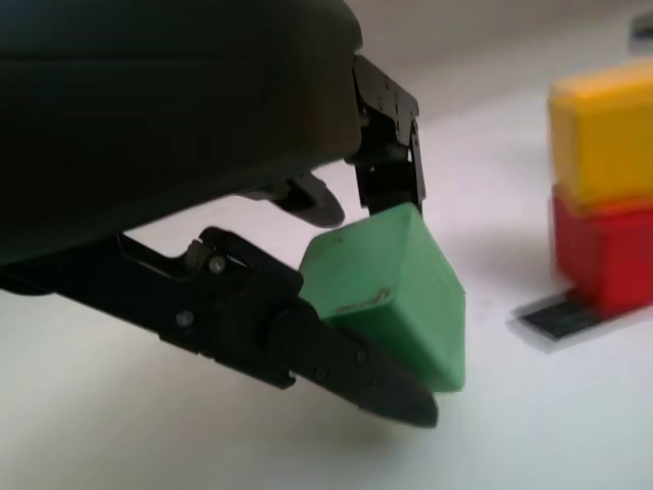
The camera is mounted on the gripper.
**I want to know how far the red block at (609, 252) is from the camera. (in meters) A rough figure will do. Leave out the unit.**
0.16

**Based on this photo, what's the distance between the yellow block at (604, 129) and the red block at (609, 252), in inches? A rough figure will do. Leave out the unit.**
2

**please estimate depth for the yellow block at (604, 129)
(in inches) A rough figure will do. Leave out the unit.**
6

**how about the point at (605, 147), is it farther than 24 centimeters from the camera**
No

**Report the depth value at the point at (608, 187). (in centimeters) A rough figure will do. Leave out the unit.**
16

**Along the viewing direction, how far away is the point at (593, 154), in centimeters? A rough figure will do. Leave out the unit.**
15

